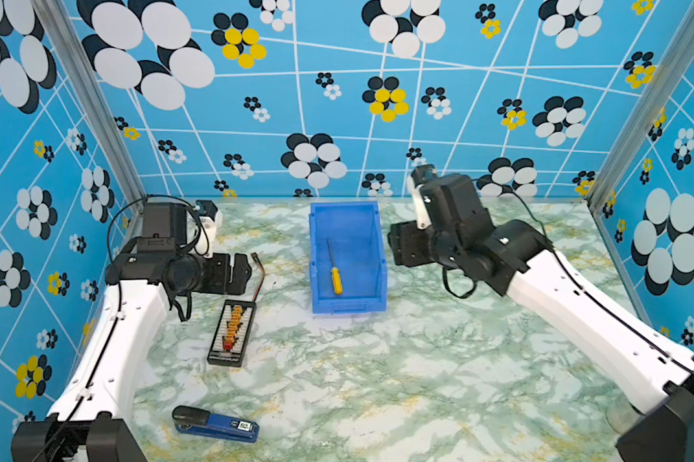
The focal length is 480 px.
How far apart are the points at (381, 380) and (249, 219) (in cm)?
52.1
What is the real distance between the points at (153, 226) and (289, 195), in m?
0.647
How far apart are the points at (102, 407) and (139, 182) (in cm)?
89.4
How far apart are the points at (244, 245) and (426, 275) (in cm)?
43.3
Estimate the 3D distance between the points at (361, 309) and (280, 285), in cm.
20.0
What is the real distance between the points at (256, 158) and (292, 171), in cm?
9.7
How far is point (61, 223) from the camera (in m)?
0.945
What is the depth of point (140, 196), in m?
1.234
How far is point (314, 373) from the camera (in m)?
0.932
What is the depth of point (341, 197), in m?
1.276
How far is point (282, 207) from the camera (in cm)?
121.3
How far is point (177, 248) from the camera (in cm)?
67.2
